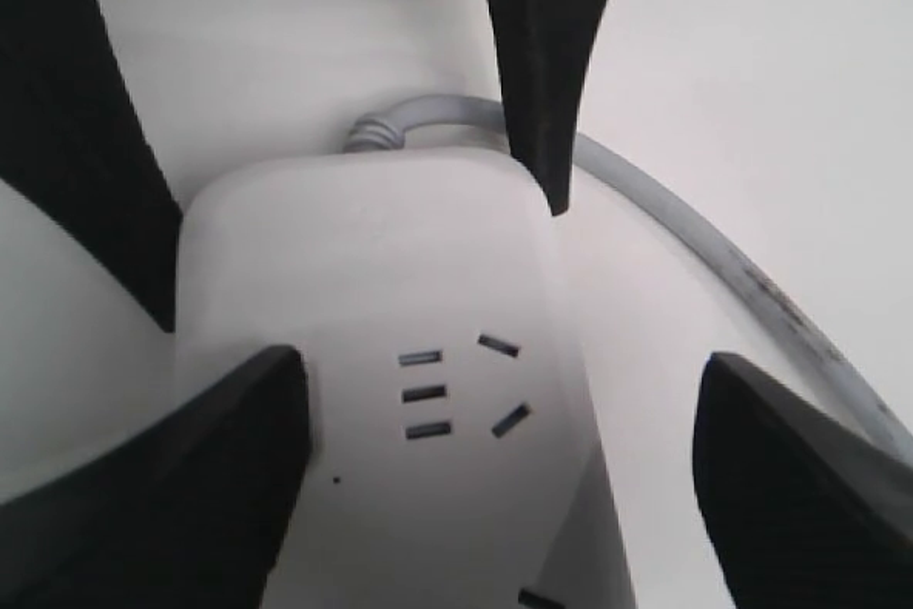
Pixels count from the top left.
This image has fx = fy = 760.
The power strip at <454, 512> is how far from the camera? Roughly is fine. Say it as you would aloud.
twelve centimetres

